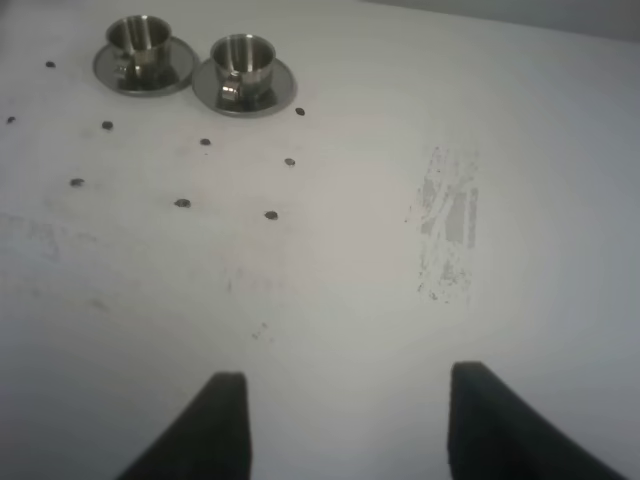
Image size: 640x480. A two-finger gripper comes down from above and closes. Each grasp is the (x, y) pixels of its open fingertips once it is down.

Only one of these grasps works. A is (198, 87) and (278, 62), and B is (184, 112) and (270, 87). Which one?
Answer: A

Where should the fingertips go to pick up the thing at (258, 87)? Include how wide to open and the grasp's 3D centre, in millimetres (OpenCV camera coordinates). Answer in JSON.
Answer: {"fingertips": [[200, 79], [285, 80]], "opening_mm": 80, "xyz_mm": [-75, -154, 583]}

